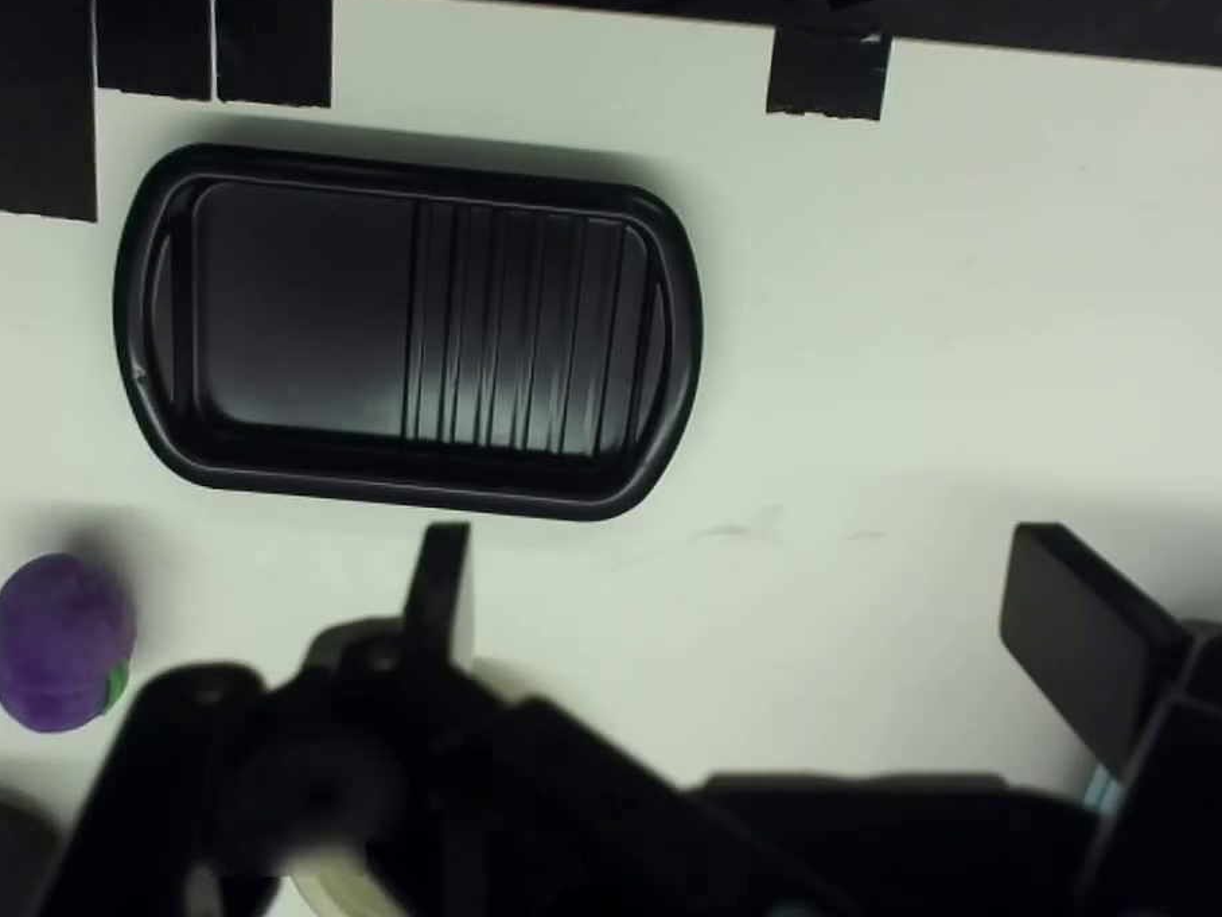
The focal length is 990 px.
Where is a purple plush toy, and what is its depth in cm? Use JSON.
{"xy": [66, 612], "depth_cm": 45.2}
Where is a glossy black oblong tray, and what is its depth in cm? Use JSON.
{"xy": [412, 329], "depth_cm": 45.8}
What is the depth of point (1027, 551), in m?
0.151
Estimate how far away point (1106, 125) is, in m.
0.430
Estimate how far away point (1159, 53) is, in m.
0.422
